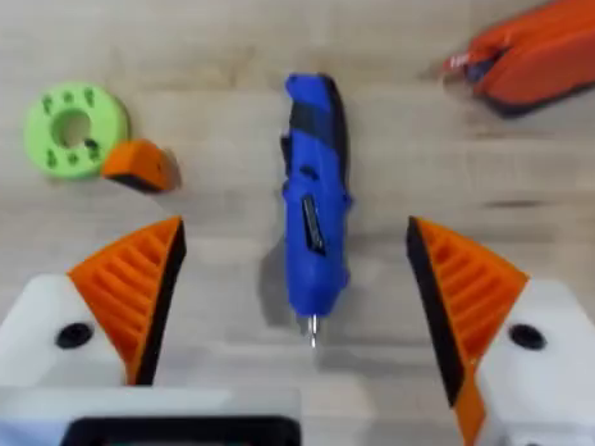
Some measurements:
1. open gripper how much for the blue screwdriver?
Around 0.050 m
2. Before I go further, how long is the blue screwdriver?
Around 0.198 m
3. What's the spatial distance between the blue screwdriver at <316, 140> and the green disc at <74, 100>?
Around 0.218 m
